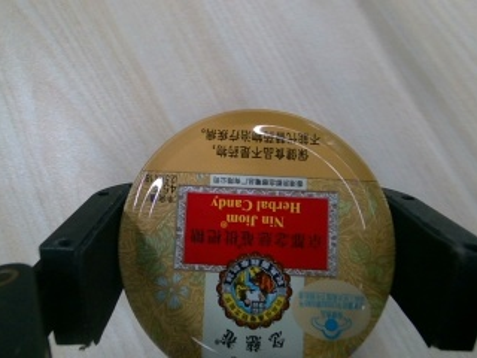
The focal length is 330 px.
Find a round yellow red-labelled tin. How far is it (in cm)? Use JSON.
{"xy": [258, 245], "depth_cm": 7.0}
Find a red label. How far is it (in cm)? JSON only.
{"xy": [237, 224], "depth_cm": 7.1}
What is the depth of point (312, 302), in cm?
6.9
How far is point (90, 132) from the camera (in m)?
0.12
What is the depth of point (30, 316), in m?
0.05
